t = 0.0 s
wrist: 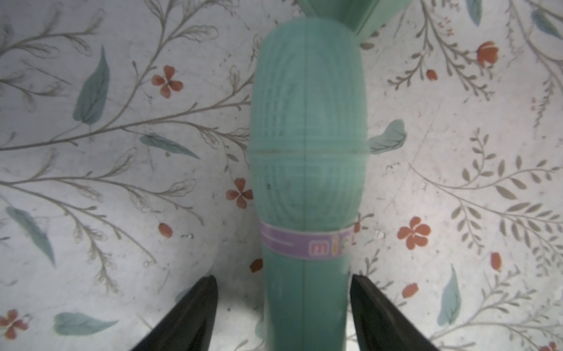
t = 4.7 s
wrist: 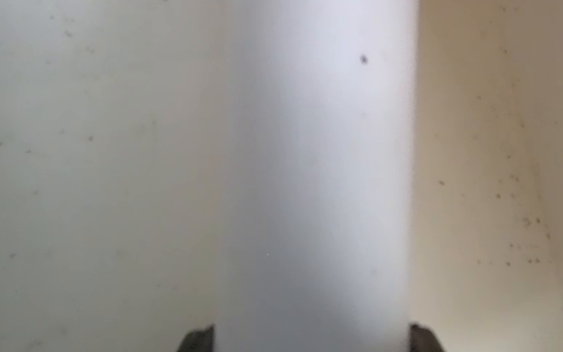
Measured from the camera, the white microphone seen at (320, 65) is 70 mm away.
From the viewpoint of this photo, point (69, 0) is 92 mm away.
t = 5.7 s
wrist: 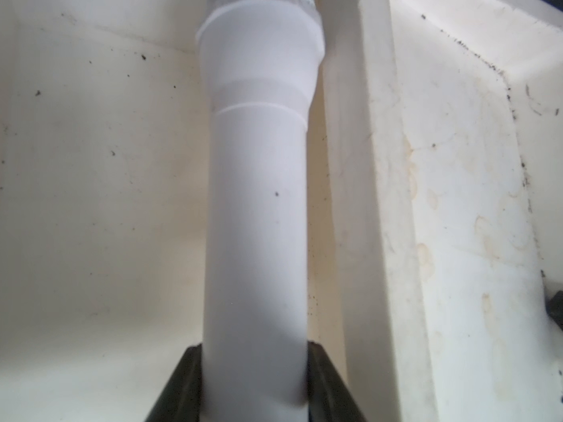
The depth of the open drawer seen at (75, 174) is 111 mm.
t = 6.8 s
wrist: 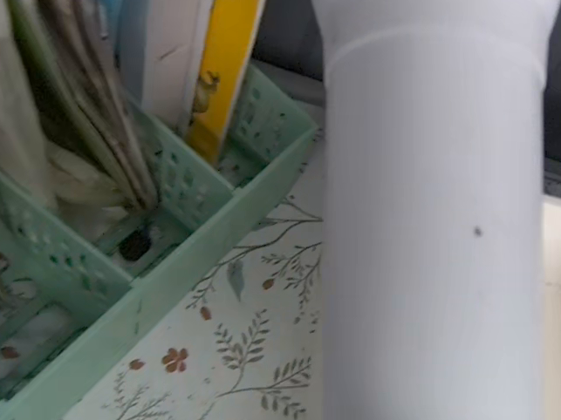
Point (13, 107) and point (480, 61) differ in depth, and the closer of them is point (480, 61).
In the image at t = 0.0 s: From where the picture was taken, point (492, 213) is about 105 mm away.
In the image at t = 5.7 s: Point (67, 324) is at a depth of 100 mm.
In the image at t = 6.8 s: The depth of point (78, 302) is 410 mm.
